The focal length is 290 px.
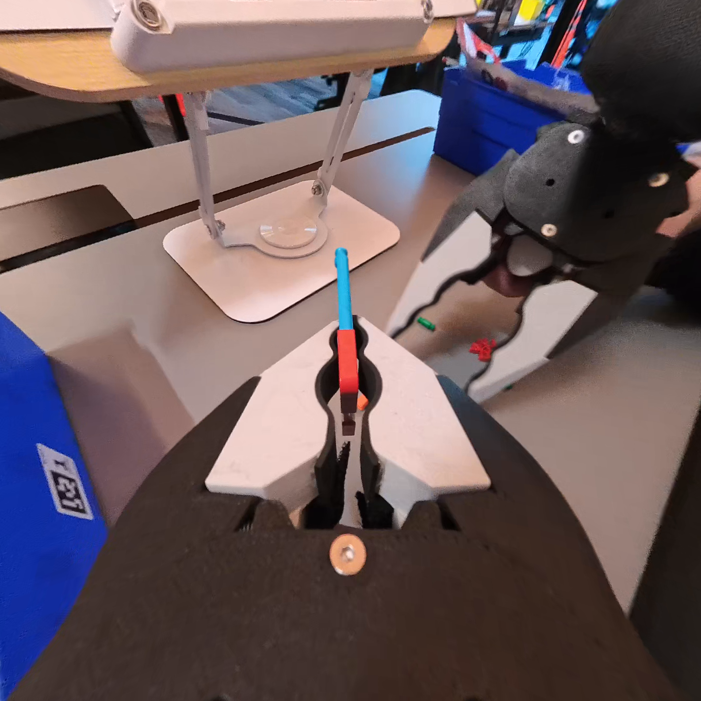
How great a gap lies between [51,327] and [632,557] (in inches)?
17.67

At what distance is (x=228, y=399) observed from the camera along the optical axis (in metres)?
0.086

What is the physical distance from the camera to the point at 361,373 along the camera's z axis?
10.9 centimetres

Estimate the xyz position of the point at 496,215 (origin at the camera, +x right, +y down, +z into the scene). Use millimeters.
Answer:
(82, -76, 165)

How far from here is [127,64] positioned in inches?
5.47

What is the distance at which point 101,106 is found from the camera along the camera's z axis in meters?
0.951

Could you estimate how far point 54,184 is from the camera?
353mm

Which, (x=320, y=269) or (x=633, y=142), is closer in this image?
(x=633, y=142)

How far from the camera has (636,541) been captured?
0.189 meters

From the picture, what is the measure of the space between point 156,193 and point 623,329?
54.3 centimetres

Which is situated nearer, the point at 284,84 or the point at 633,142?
the point at 633,142

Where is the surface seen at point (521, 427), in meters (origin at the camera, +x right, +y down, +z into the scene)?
(0.132, 0.059, 0.227)

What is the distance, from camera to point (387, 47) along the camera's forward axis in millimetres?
214

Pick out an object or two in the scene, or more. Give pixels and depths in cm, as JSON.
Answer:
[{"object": "grey table", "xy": [569, 455], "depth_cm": 21.8}, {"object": "blue bin", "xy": [38, 493], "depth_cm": 12.1}, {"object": "blue blade", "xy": [343, 288], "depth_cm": 12.0}, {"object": "wooden board", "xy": [76, 72], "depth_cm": 13.2}]

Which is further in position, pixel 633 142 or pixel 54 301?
pixel 54 301

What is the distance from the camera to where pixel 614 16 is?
0.075 metres

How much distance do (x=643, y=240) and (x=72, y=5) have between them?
276 mm

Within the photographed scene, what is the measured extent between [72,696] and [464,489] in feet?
0.216
